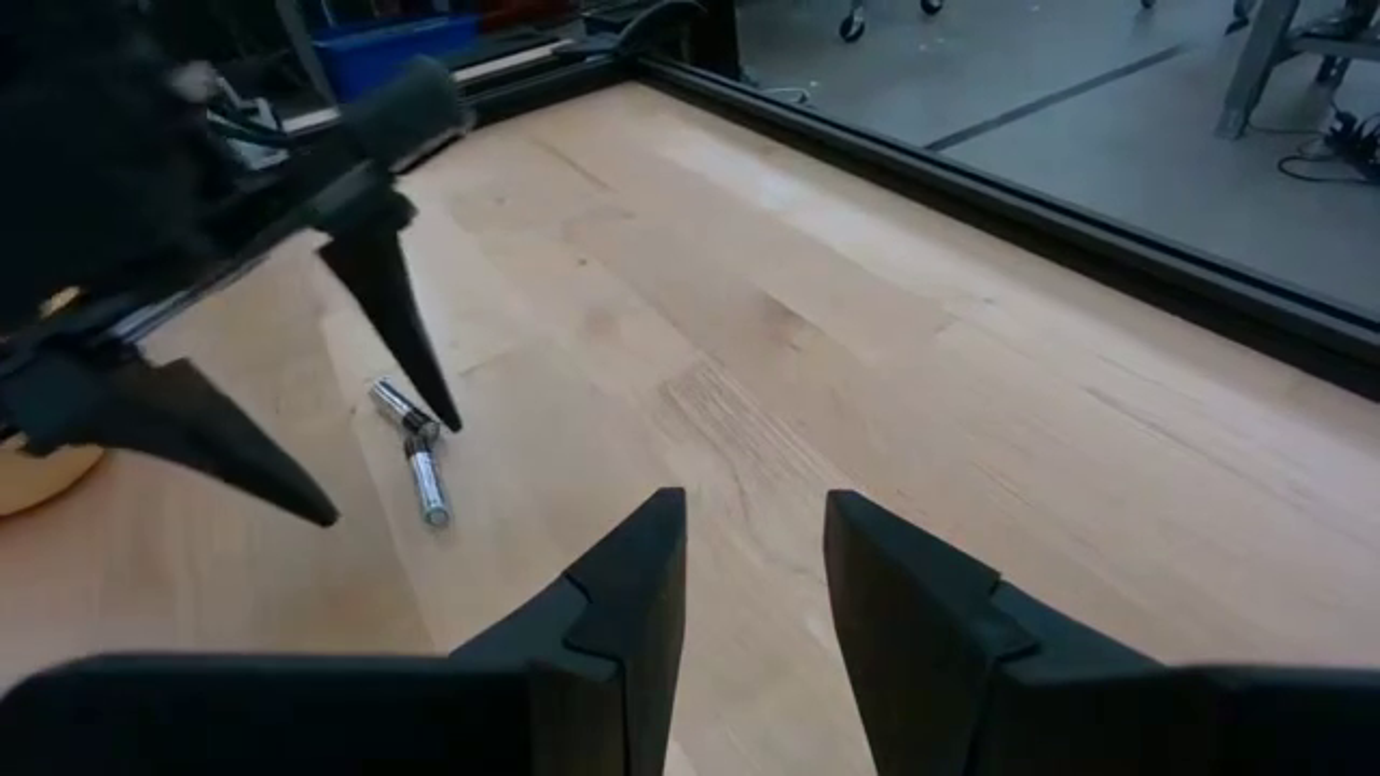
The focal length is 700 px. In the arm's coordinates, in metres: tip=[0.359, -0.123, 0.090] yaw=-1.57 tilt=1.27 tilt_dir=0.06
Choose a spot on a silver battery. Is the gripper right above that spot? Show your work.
Silver battery: at (434, 503)
Going straight down, the gripper lands at: (804, 771)
Gap right in the picture: about -0.119 m
Gap up in the picture: about 0.093 m
Picture right, in the arm's axes = (cos(yaw), sin(yaw)) = (cos(-1.57), sin(-1.57)) = (0.001, -1.000)
Picture up, in the arm's axes = (-sin(yaw), cos(yaw)) = (1.000, 0.001)
Move = gap right * picture right + gap up * picture up = -0.119 * (0.001, -1.000) + 0.093 * (1.000, 0.001) = (0.093, 0.119) m
Goal = tip + move = (0.359, -0.123) + (0.093, 0.119) = (0.452, -0.004) m
Distance to move = sqrt(0.093^2 + 0.119^2) = 0.151 m
Lined up (within 0.02 m)? 0.151 >= 0.02, so no
